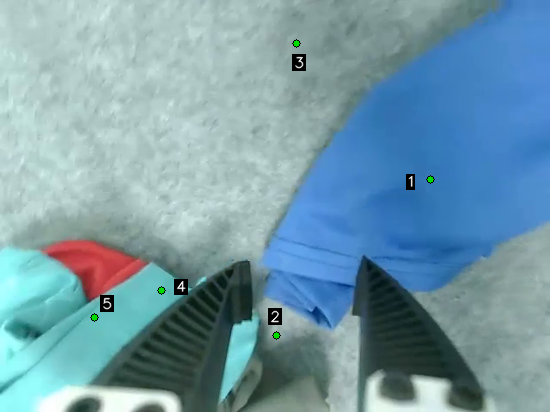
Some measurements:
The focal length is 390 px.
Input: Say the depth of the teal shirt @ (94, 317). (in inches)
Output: 7.8 in
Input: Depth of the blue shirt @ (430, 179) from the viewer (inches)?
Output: 8.6 in
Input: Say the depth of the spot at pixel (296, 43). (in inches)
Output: 8.9 in
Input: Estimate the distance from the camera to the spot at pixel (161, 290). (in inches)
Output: 8.9 in
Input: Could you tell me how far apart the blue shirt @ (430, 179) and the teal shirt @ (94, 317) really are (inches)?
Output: 7.6 in
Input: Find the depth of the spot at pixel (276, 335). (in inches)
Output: 9.9 in
